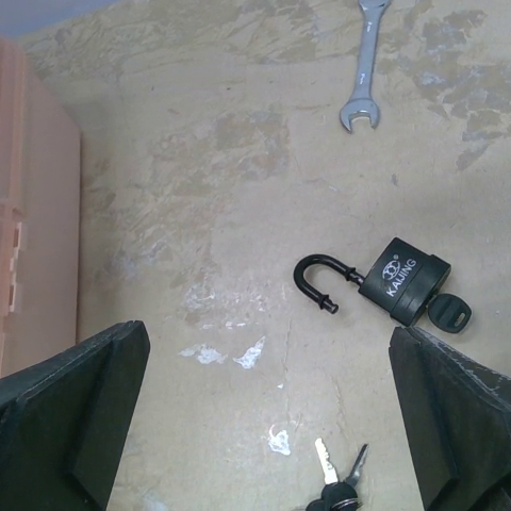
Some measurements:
Suppose a toy car drives from the wrench at x=362, y=106 straight to the photo's left side. Does it have to cross the middle of the photo?
A. no
B. yes
B
From the wrist camera's view, if the gripper slides right, is it moving away from or toward the padlock at x=406, y=277?
A. away from
B. toward
B
Which way should a virtual pan shift the view, left or right, so that the wrench at x=362, y=106 drifts toward the edge?
A. left
B. right
A
Cropping in from just one edge, from which edge, bottom or top, would the wrench at x=362, y=106 survive longer than the thin key at x=330, y=478?
A. top
B. bottom
B
